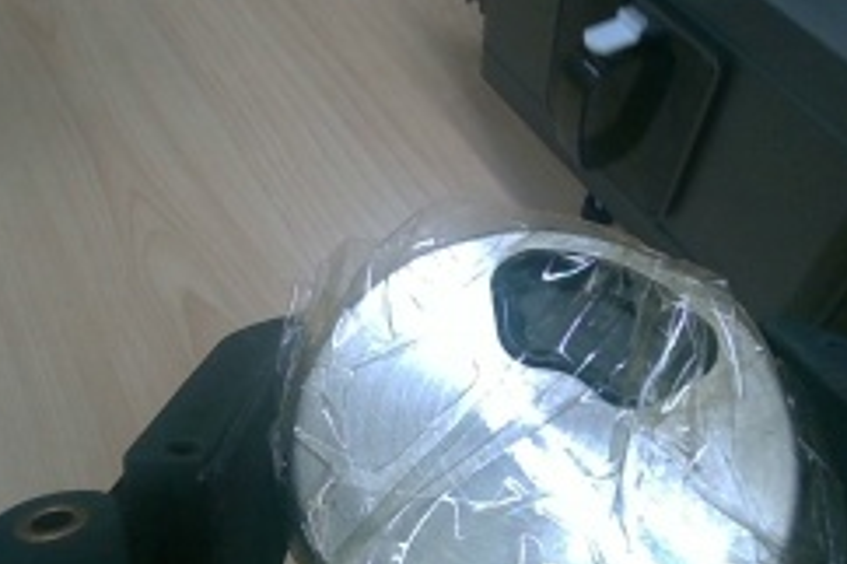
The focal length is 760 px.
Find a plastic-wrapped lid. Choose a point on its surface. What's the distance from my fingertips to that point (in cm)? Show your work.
Where the fingertips would meet: pixel (520, 363), depth ≈ 11.2 cm
Plastic-wrapped lid: pixel (558, 485), depth ≈ 8.0 cm
Forward = object depth - fingertip depth = 8.0 - 11.2 = -3.2 cm
Right of the fingertips ≈ 0.1 cm
Down from the fingertips ≈ 1.1 cm
Total distance = √(forward² + right² + down²) = √((-3.2)² + 0.1² + 1.1²) = 3.4 cm
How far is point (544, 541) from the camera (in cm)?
7.7
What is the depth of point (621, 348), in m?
0.088
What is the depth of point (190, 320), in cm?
38.7
